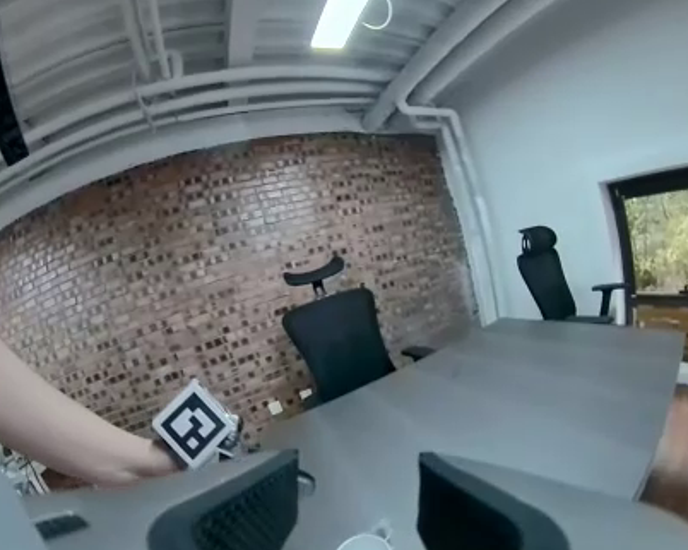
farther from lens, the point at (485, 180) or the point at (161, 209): The point at (485, 180)
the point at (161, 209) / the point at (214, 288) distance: 0.66 meters
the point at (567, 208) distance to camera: 1.46 meters
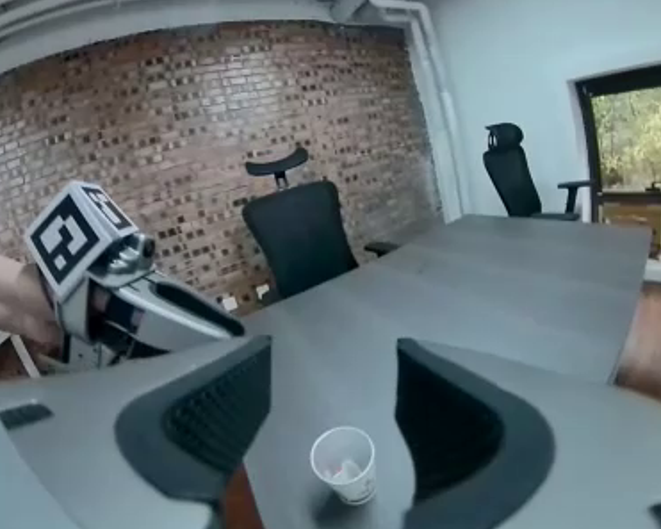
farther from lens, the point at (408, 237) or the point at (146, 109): The point at (408, 237)
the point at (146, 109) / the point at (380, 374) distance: 1.87 meters
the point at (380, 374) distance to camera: 0.50 meters
